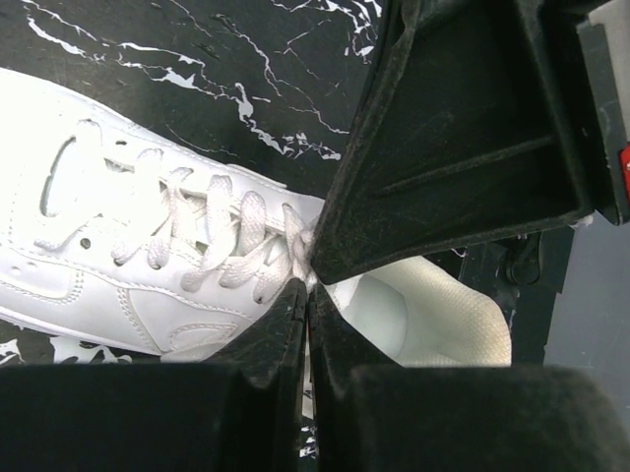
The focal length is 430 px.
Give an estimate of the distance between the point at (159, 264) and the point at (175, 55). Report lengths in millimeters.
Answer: Around 140 millimeters
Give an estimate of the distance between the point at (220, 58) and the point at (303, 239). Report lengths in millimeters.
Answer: Around 152 millimeters
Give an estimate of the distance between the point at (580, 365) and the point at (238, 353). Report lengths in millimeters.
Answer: Around 429 millimeters
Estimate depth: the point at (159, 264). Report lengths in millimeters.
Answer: Around 150 millimeters
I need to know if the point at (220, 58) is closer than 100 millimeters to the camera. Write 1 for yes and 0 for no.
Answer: 0
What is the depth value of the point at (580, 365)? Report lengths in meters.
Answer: Around 0.404 meters
